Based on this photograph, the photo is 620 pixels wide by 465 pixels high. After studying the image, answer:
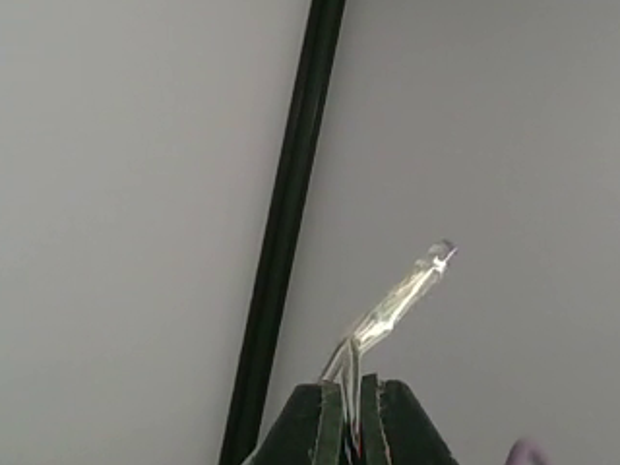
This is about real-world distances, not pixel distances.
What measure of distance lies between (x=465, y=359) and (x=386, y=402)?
2.355 ft

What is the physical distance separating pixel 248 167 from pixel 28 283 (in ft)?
0.94

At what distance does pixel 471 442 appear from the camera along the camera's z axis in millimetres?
772

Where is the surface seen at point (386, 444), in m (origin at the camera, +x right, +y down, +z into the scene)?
(0.008, 0.021, 0.078)

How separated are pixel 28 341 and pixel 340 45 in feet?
1.56

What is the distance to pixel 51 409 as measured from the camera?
0.69m

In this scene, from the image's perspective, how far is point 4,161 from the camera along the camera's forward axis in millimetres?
595

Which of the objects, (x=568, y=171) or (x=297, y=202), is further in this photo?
(x=297, y=202)

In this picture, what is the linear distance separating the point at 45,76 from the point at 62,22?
4.7 centimetres

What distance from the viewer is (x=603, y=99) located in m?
0.71

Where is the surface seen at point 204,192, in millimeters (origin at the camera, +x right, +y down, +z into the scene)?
(-109, -42, 795)

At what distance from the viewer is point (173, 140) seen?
74.1 cm

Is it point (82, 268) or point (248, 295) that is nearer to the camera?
point (82, 268)

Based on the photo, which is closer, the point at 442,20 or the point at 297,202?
the point at 442,20

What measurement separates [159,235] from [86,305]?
0.10 m

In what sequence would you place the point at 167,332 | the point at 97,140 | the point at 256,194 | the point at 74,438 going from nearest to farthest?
1. the point at 97,140
2. the point at 74,438
3. the point at 167,332
4. the point at 256,194

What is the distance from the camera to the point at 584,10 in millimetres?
730

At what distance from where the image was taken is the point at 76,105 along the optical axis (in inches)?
25.14

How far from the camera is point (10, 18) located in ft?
1.87

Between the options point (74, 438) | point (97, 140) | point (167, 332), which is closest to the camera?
point (97, 140)

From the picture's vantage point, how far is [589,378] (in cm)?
71.1

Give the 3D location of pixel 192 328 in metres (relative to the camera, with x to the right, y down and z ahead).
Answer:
(-0.123, 0.099, 0.822)

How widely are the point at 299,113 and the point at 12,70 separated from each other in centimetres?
37.6
